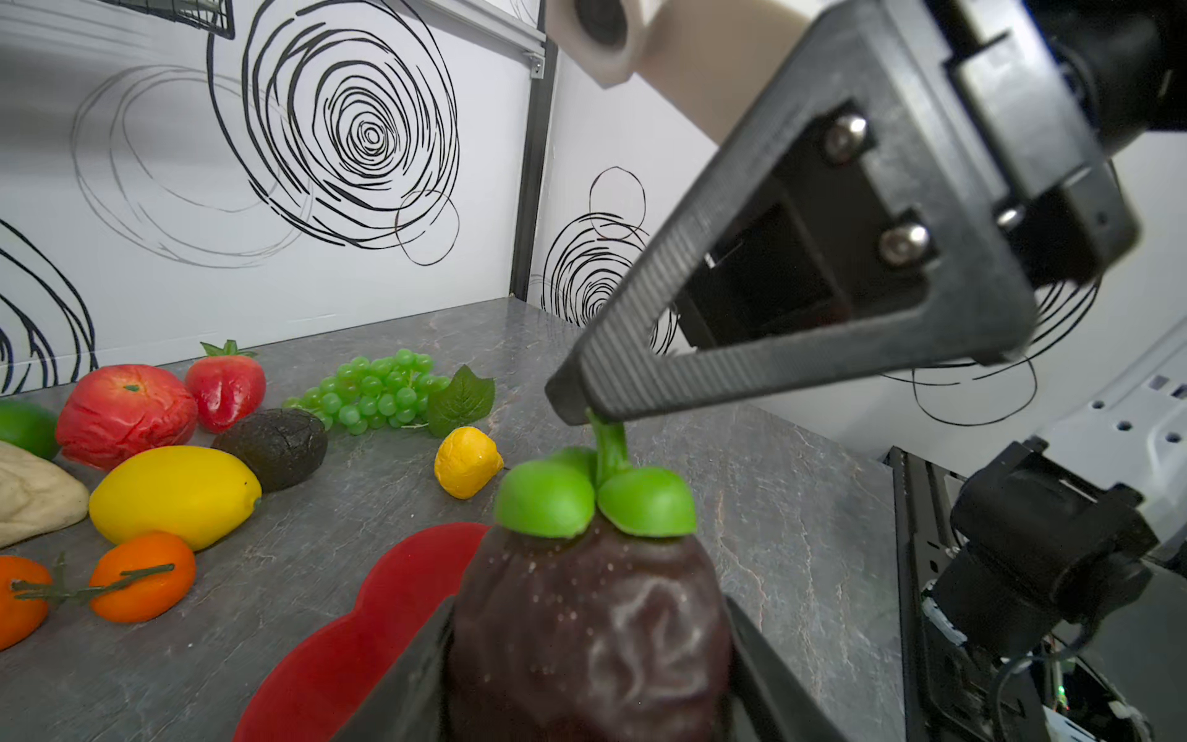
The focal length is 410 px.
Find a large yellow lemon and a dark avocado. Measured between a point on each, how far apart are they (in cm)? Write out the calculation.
Large yellow lemon: pixel (183, 490), depth ~ 25.9 cm
Dark avocado: pixel (278, 441), depth ~ 31.2 cm
Difference across the image ~ 2.9 cm
Depth difference = 31.2 - 25.9 = 5.3 cm
Straight-line distance = sqrt(difference across the image**2 + depth difference**2) = sqrt(2.9**2 + 5.3**2) = 6.0 cm
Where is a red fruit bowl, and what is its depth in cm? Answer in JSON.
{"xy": [319, 684], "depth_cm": 19.3}
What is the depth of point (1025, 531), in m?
0.268
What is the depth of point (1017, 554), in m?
0.274
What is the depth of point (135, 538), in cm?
24.0
